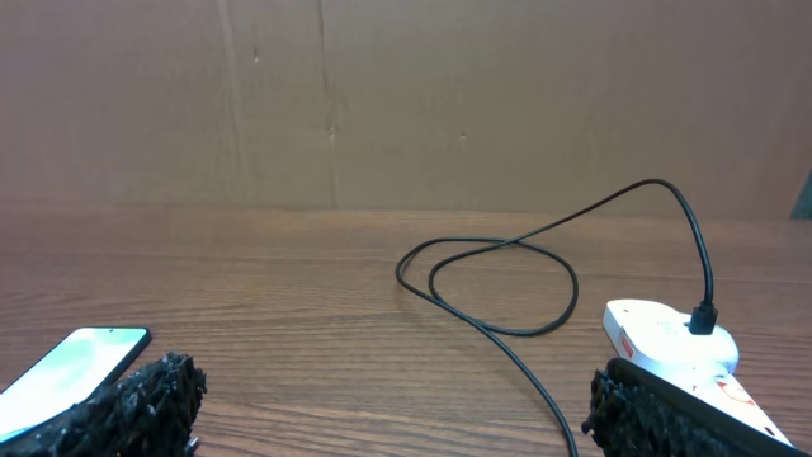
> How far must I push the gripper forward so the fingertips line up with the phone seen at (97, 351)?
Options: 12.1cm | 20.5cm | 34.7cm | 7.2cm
20.5cm
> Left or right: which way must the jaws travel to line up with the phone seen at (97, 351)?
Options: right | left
left
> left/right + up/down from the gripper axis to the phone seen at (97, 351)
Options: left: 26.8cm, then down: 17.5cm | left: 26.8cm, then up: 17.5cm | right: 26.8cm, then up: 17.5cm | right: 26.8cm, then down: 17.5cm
left: 26.8cm, then down: 17.5cm
